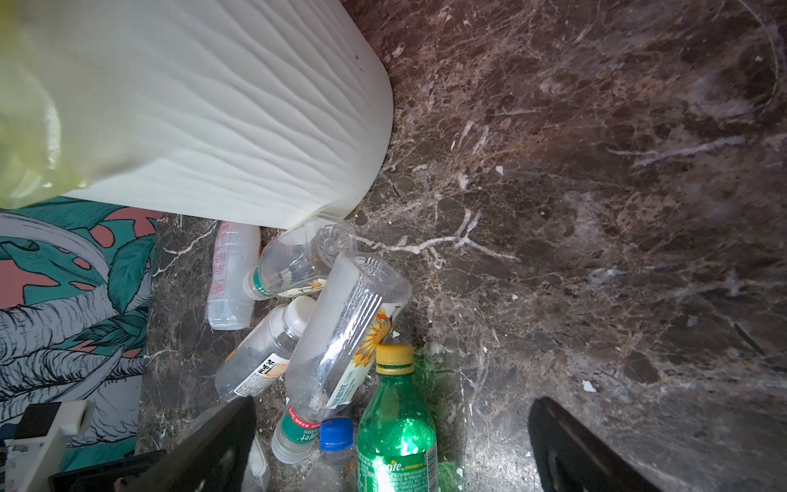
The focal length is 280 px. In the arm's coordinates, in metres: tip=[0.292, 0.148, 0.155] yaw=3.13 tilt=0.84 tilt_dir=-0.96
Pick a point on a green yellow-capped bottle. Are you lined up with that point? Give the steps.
Green yellow-capped bottle: at (396, 425)
Going straight down, the gripper lands at: (494, 355)
Offset right in the picture ≈ -0.060 m
Offset up in the picture ≈ -0.046 m
Picture right, in the arm's axes = (cos(yaw), sin(yaw)) = (cos(3.13), sin(3.13)) = (-1.000, 0.012)
Picture up, in the arm's axes = (-sin(yaw), cos(yaw)) = (-0.012, -1.000)
Move = offset right * picture right + offset up * picture up = -0.060 * (-1.000, 0.012) + (-0.046) * (-0.012, -1.000) = (0.061, 0.045) m
Goal = tip + move = (0.292, 0.148) + (0.061, 0.045) = (0.353, 0.193) m
Length of the move = sqrt(0.061^2 + 0.045^2) = 0.076 m
Lined up (within 0.02 m)? 0.076 >= 0.02, so no
